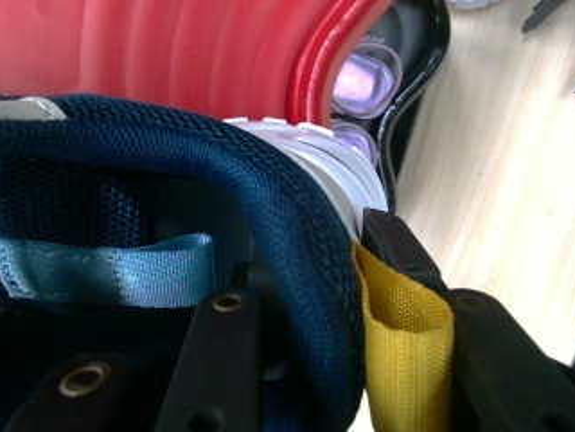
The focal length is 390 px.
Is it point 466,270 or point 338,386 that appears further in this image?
point 466,270

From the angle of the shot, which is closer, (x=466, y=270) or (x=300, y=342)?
(x=300, y=342)

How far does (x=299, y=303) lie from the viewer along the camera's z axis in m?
0.077

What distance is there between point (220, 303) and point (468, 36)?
0.463 meters

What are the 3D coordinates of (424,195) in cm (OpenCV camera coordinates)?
(16.3, -2.5, 46.1)

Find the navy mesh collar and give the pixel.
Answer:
[92, 180]

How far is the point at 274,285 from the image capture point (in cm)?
8.2

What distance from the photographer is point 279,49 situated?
0.176 meters

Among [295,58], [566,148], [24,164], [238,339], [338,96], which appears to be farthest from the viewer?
[566,148]

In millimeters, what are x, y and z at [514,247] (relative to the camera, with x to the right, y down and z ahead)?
(256, 35, 434)

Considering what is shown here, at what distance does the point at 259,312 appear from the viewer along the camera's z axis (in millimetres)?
73

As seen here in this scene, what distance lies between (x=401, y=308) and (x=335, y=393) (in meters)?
0.021

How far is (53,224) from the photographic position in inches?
4.00

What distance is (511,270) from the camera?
0.437 m

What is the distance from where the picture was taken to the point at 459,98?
0.437 metres

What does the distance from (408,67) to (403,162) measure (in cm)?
13.6

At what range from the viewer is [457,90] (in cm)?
43.6

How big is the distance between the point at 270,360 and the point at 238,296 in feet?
0.050
